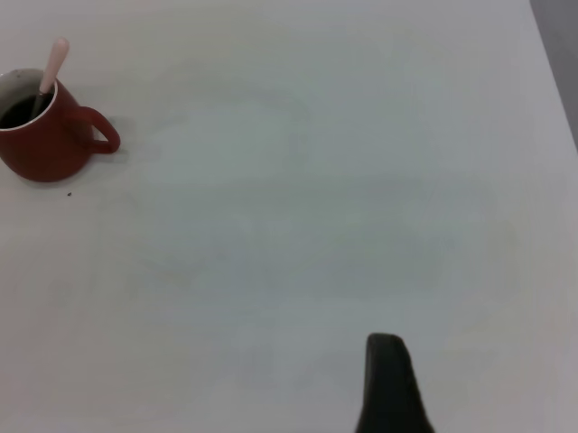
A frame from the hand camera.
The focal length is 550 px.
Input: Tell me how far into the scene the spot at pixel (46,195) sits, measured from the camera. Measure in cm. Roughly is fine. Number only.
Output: 57
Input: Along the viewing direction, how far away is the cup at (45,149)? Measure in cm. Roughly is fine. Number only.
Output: 53
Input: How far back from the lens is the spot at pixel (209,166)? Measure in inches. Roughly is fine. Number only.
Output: 23
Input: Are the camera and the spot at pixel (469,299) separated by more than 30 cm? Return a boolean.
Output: True
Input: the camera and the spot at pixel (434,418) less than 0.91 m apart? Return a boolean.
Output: True
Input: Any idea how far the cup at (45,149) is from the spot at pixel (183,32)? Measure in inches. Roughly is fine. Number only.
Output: 10
